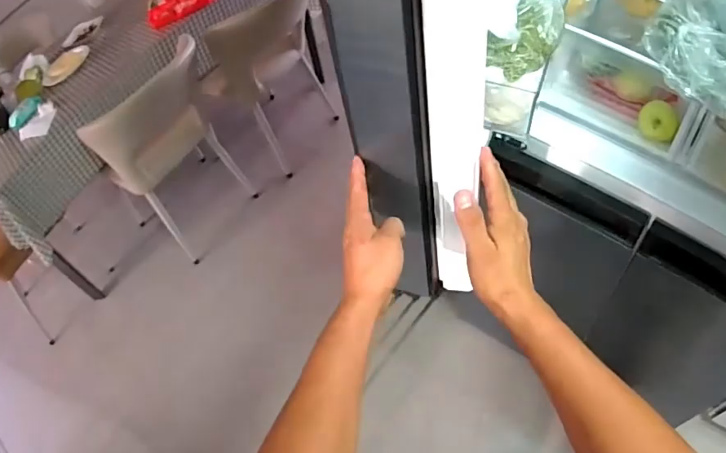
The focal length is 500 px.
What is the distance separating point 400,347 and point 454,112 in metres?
1.204

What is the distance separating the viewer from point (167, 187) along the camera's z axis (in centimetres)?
222.6

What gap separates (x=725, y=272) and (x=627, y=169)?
28.0cm

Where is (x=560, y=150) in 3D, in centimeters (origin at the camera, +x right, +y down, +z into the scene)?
(37.8, -15.2, 91.3)

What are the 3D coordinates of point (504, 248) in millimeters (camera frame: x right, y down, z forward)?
(132, 20, 455)

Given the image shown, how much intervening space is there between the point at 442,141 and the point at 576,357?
0.259 m

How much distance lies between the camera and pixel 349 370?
17.99 inches

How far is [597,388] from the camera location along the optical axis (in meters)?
0.384

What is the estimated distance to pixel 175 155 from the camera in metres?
1.646

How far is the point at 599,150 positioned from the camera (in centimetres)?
87.4

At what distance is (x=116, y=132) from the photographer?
144.8 cm

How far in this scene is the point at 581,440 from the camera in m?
0.389

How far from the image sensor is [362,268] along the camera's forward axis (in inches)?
19.74

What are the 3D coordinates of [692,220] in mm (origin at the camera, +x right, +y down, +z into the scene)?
(604, -19, 782)

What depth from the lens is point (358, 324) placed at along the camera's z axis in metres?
0.480
